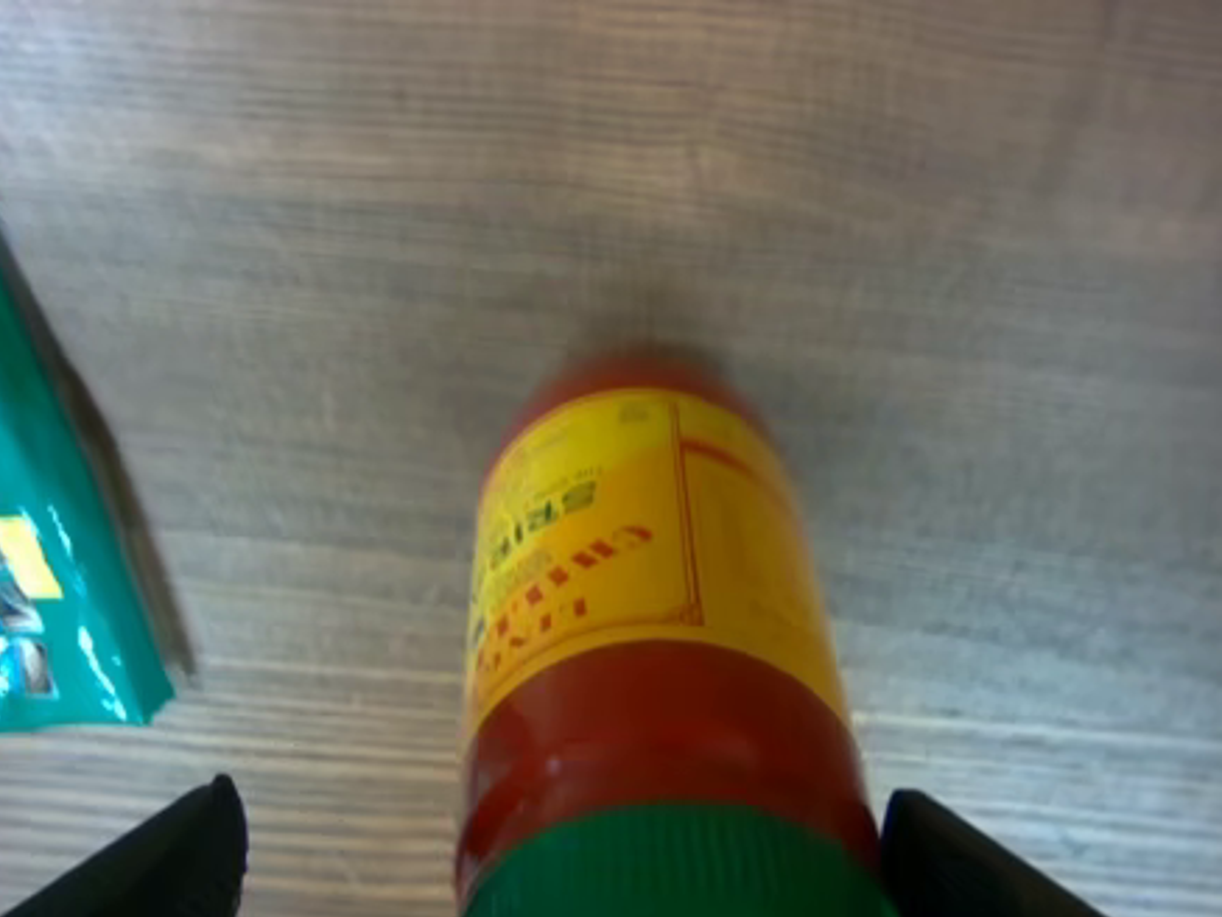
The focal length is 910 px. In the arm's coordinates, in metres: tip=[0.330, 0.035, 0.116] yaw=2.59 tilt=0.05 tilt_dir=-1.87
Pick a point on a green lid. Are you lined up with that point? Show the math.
Green lid: pixel (669, 904)
Going straight down, the gripper lands at: (557, 833)
Gap right in the picture ≈ 0.009 m
Gap up in the picture ≈ 0.006 m, after correcting for the viewing angle (in raw pixels, the point is below the landing spot)
Picture right, in the arm's axes = (cos(yaw), sin(yaw)) = (cos(2.59), sin(2.59)) = (-0.852, 0.524)
Picture up, in the arm's axes = (-sin(yaw), cos(yaw)) = (-0.524, -0.852)
Move = gap right × picture right + gap up × picture up = 0.009 × (-0.852, 0.524) + 0.006 × (-0.524, -0.852) = (-0.011, 0.000) m
Target = tip + move = (0.330, 0.035) + (-0.011, 0.000) = (0.319, 0.035) m
Length of the move = √((-0.011)² + 0.000²) = 0.011 m
Lined up (within 0.02 m)? 0.011 < 0.02, so yes
